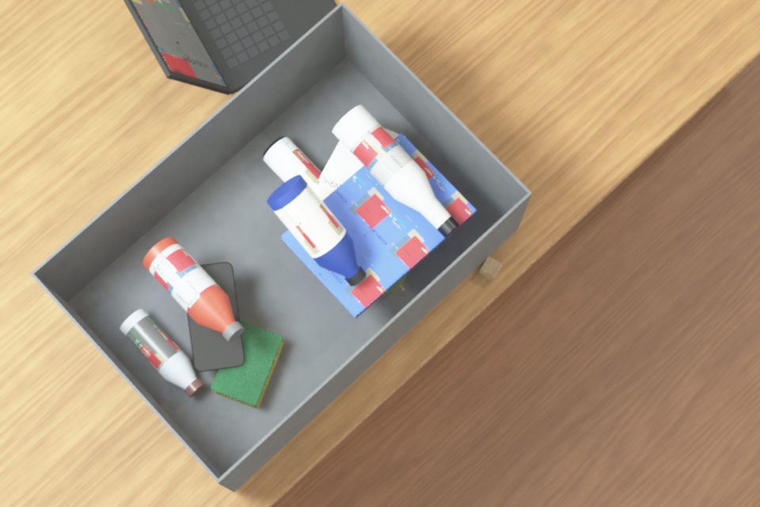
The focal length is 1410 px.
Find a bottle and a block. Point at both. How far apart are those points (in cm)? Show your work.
Bottle: at (161, 351), depth ≈ 213.1 cm
Block: at (491, 268), depth ≈ 218.6 cm
Offset in the image plane ≈ 51.8 cm
Depth offset = 218.6 − 213.1 = 5.5 cm
Total distance = √(offset in the image plane² + depth offset²) = √(51.8² + 5.5²) = 52.1 cm
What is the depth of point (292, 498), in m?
2.728
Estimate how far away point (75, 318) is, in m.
2.030
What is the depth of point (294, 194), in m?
1.992
